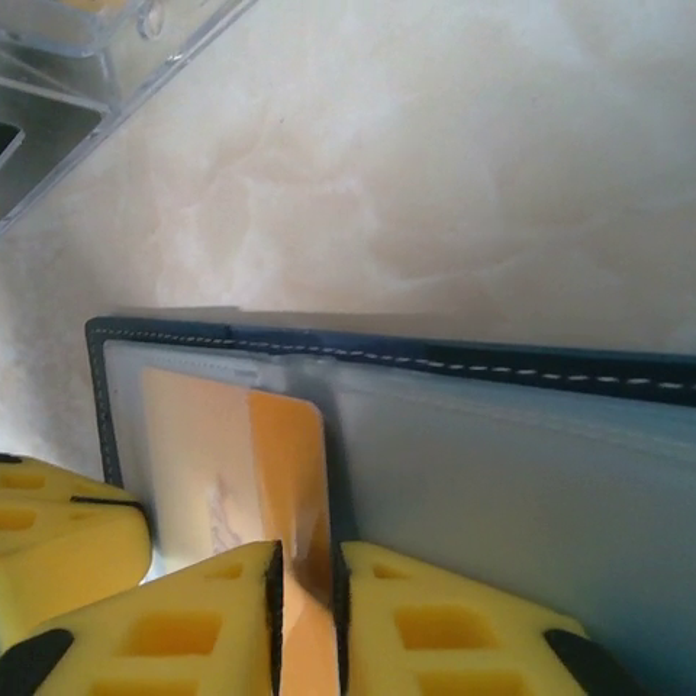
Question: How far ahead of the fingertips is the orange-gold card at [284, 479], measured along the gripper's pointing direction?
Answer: Approx. 10 millimetres.

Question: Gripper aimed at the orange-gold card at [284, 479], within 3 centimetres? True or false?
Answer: True.

